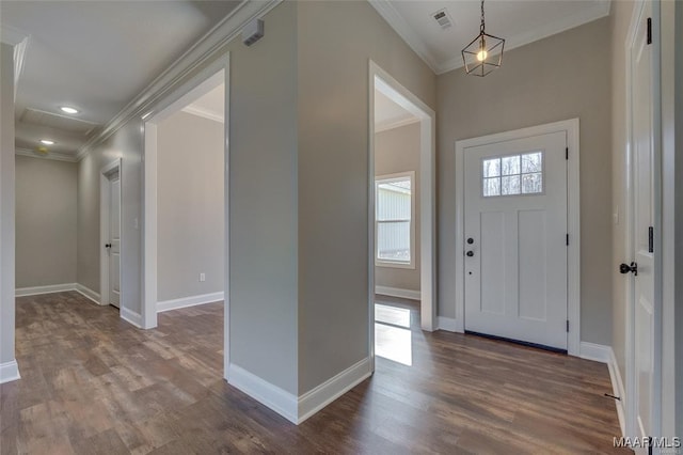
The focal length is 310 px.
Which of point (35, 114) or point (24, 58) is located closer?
point (24, 58)

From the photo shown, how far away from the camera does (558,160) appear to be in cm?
291

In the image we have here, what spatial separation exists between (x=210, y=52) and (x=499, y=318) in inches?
150

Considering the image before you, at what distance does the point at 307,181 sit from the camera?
6.50 feet

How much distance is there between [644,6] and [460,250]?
2.46 m

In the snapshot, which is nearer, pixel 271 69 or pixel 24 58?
pixel 271 69

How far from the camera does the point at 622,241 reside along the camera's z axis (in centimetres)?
198

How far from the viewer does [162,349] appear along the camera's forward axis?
3.08 meters

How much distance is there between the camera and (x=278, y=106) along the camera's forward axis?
2049 millimetres

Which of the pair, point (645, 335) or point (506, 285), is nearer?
point (645, 335)

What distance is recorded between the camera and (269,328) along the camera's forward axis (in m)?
2.08

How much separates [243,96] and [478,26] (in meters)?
2.32

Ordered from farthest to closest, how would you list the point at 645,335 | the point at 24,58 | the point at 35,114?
the point at 35,114
the point at 24,58
the point at 645,335

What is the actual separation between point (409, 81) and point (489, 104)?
37.1 inches

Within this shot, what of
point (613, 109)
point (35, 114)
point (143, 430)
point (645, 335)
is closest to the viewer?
point (645, 335)

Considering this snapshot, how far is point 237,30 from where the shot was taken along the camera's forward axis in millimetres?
2410

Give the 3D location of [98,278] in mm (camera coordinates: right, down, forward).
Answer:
(-4190, 875, 5285)

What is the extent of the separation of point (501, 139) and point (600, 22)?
1196 mm

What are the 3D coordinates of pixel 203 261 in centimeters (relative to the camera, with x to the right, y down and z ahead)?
(-224, 55, 497)

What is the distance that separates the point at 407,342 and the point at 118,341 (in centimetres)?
312

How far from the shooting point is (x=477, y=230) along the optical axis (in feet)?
11.0

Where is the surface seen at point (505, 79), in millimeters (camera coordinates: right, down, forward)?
(1711, -1544, 3199)

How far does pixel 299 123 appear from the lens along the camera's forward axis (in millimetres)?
1930
